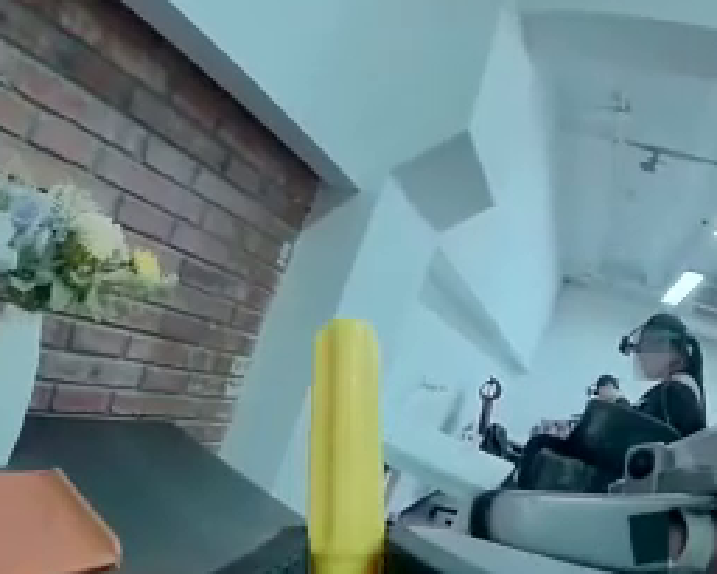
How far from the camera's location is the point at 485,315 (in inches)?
95.48

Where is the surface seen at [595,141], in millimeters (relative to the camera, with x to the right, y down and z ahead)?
(1709, -1080, 2833)

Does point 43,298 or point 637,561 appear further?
point 43,298

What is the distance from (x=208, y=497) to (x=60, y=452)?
241mm

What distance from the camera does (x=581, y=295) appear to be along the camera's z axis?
14.680 ft

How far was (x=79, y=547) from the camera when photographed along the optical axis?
0.273 meters

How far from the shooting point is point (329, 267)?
1026 millimetres

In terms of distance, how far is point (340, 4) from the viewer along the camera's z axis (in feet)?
2.590

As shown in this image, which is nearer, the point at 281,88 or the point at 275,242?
the point at 281,88

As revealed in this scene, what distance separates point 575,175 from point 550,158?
0.573 m

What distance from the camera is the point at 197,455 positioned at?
0.741 meters

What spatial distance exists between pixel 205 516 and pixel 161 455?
0.623 feet

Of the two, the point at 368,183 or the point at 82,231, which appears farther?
the point at 368,183

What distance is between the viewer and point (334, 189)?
108.1cm

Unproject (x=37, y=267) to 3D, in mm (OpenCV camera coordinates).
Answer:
(-357, -29, 405)

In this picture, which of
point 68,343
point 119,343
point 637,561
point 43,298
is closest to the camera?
point 637,561

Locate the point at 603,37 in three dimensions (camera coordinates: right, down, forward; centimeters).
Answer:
(71.4, -74.1, 107.7)

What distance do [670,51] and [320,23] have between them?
100.1 centimetres

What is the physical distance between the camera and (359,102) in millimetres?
929

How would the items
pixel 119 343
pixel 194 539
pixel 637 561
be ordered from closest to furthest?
pixel 637 561
pixel 194 539
pixel 119 343

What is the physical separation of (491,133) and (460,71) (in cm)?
18.7

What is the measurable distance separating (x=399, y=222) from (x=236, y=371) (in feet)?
1.885

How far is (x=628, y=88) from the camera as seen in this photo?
7.425 ft
